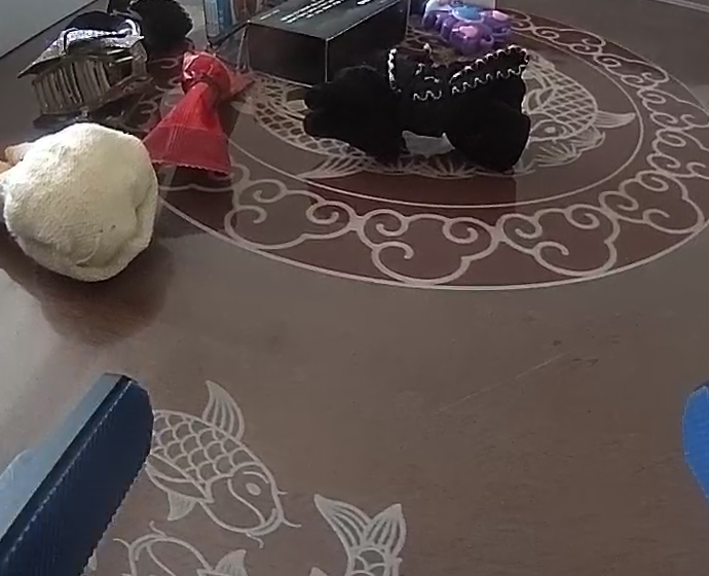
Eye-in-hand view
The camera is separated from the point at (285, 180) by 29 centimetres.
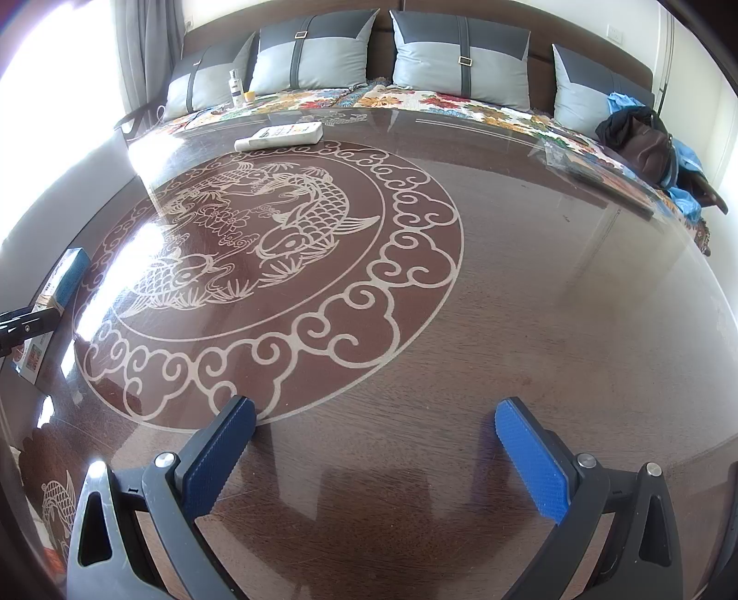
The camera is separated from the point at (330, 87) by 86 centimetres.
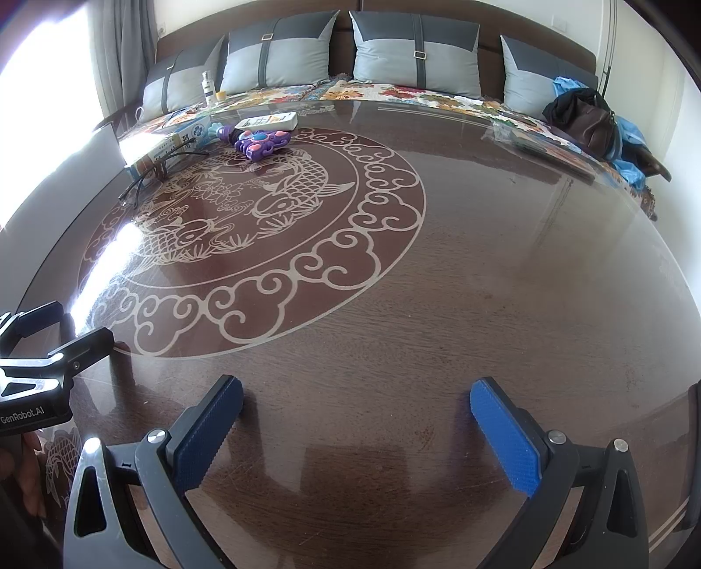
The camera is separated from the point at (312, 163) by 24 centimetres.
